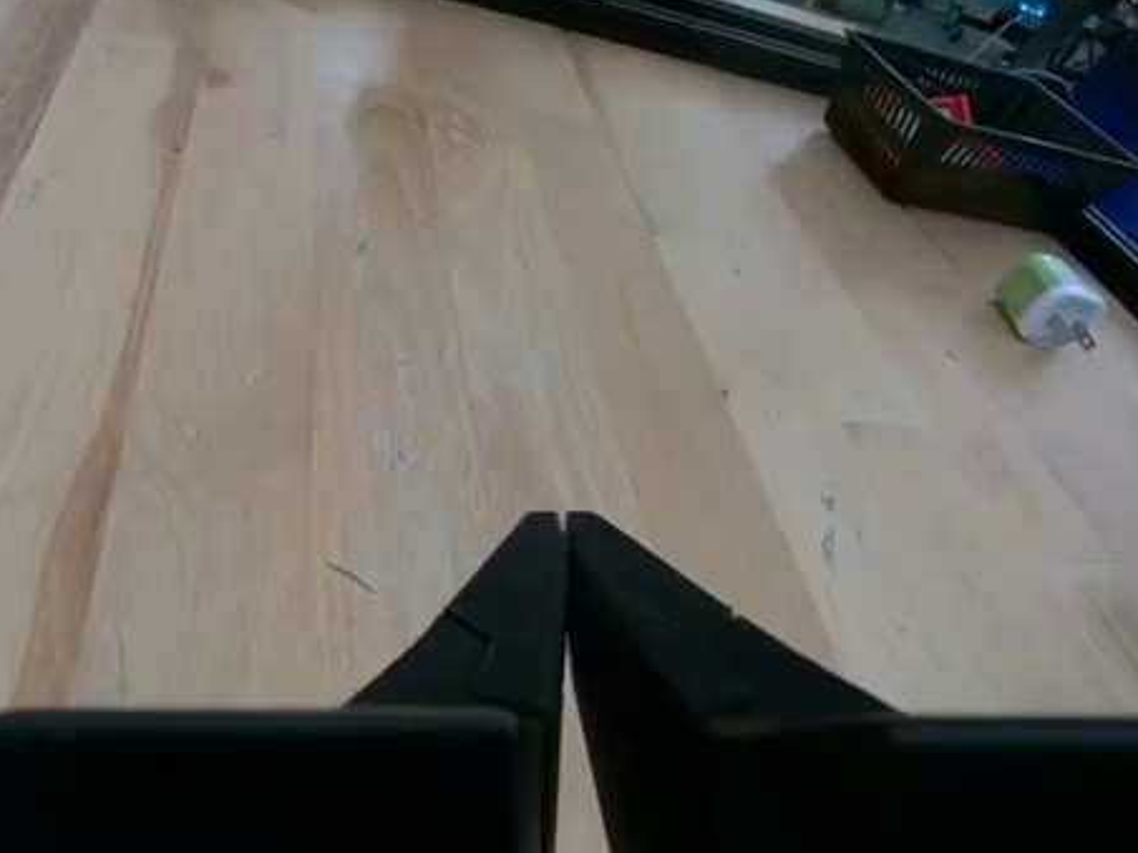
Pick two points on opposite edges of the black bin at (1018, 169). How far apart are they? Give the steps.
True size ≈ 16.8 cm
Opposite edges: (828, 103), (1122, 182)
Size in pixels = √((1122 − 828)² + (182 − 103)²) = 304 px
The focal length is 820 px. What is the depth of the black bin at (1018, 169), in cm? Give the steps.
Depth = focal length × true size / size in pixels = 820 × 16.8 / 304 = 45.3 cm
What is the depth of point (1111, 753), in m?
0.03
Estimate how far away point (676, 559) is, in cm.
22.5
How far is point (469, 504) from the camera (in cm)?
21.7
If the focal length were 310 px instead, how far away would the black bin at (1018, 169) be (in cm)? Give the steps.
Depth = focal length × true size / size in pixels = 310 × 16.8 / 304 = 17.1 cm
